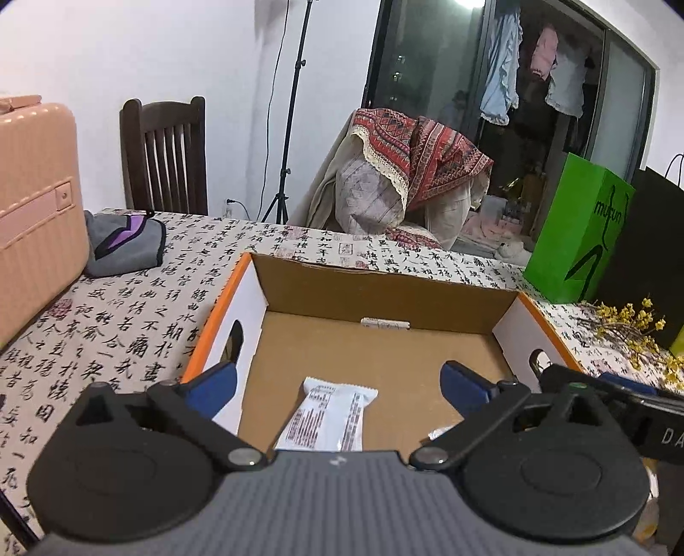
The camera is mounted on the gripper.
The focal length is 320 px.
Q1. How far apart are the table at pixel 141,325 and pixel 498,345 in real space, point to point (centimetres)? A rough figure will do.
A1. ~43 cm.

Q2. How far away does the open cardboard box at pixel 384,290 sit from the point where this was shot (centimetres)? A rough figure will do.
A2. ~35 cm.

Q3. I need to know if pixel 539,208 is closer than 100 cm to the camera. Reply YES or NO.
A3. NO.

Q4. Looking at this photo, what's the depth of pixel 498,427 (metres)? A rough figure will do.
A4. ~0.07 m.

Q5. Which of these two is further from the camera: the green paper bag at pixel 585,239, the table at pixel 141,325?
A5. The green paper bag.

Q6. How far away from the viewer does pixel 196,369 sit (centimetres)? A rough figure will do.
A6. ~18 cm.

